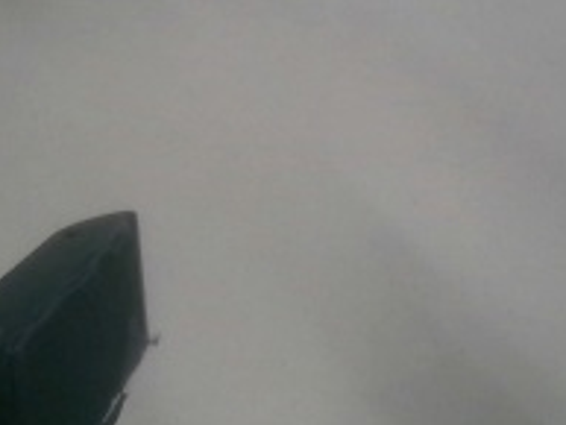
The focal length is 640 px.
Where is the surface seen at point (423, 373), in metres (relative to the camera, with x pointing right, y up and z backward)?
(0.036, -0.041, -0.161)

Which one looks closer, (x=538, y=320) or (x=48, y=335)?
(x=48, y=335)

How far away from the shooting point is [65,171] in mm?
218

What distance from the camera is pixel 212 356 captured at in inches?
6.98

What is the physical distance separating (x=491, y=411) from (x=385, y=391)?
0.026m

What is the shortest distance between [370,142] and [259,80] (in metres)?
0.047

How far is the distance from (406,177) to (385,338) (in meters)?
0.048

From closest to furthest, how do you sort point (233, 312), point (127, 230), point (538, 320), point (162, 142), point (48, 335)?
point (48, 335)
point (127, 230)
point (538, 320)
point (233, 312)
point (162, 142)

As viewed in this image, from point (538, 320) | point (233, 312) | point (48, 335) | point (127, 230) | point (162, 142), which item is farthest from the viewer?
point (162, 142)

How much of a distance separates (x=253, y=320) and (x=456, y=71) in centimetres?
9.9

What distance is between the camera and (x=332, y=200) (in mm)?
188

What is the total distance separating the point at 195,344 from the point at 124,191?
5.8 centimetres

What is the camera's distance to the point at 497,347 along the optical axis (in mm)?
159

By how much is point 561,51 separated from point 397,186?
0.223ft

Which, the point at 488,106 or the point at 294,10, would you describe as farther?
the point at 294,10

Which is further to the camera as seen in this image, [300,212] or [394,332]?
[300,212]

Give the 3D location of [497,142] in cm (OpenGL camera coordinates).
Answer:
(6.3, 2.1, -18.3)

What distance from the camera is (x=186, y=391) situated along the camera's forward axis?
17.5 cm

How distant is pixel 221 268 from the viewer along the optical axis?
0.618 ft

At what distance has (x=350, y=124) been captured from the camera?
0.198 m

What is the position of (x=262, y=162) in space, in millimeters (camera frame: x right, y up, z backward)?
(-6, 16, -201)

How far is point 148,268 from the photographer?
0.638 feet

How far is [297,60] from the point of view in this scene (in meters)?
0.215
